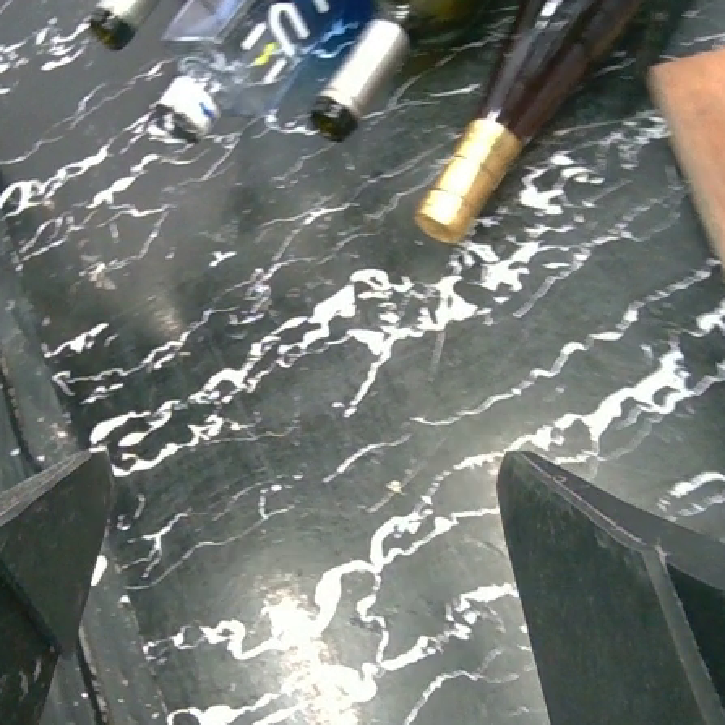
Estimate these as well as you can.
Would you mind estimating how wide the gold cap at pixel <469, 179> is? 2.9 centimeters
